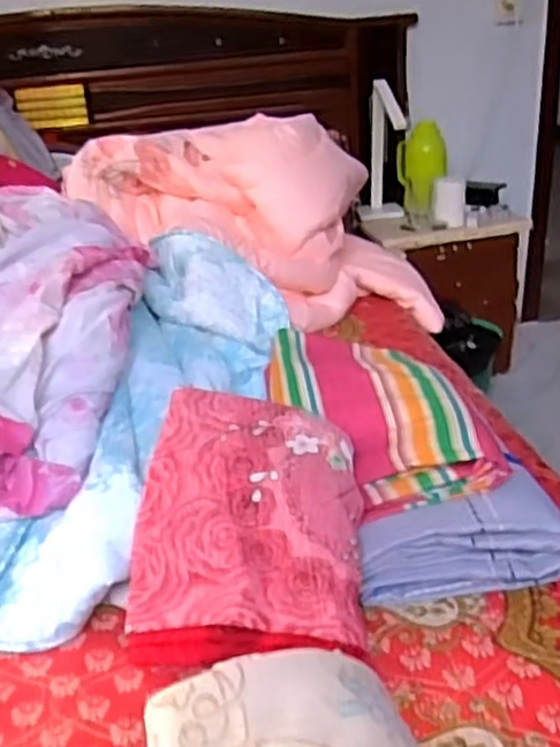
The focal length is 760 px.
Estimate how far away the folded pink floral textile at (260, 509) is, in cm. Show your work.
Opposite edges: (193, 387), (193, 666)
Real span ≈ 32.2 cm
Apparent span = 666 − 387 = 279 px
Depth = focal length × real span ÷ apparent span = 760 × 32.2 ÷ 279 = 87.7 cm
